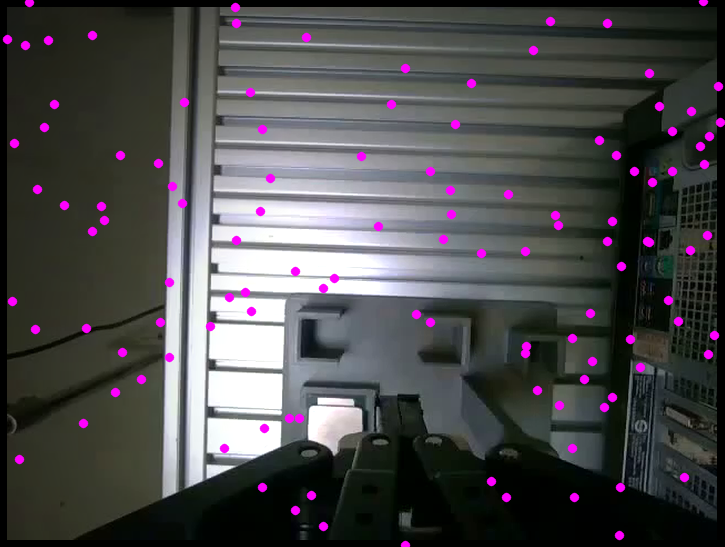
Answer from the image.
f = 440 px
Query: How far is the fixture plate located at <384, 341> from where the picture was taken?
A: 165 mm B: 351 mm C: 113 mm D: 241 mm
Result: B
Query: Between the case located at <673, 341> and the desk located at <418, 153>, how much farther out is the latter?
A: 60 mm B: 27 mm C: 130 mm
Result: A
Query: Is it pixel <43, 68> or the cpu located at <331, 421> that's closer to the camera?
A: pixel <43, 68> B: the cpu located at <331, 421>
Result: B
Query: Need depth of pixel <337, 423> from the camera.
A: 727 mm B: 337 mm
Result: B
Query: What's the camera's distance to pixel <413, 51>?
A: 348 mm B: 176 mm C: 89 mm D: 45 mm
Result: A
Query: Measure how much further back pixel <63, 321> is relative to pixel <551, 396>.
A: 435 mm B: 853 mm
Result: B
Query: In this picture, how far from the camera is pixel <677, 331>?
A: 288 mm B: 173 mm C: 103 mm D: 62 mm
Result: A
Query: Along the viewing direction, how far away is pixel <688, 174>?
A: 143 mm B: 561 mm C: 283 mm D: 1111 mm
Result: C
